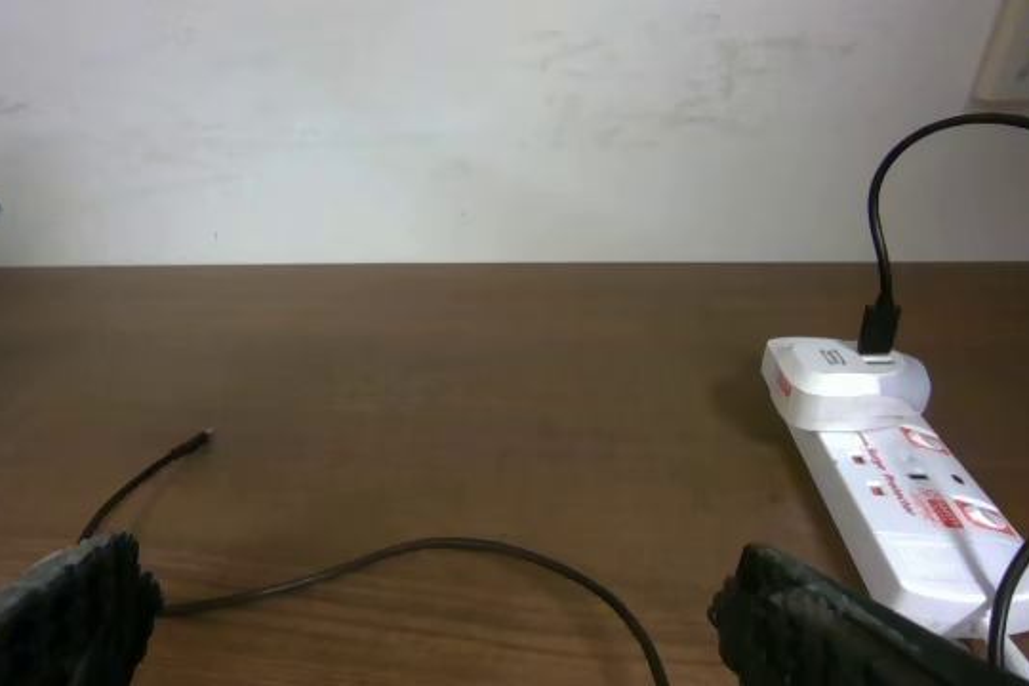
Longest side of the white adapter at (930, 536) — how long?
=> The object referred to as the white adapter at (930, 536) is roughly 15.5 centimeters long.
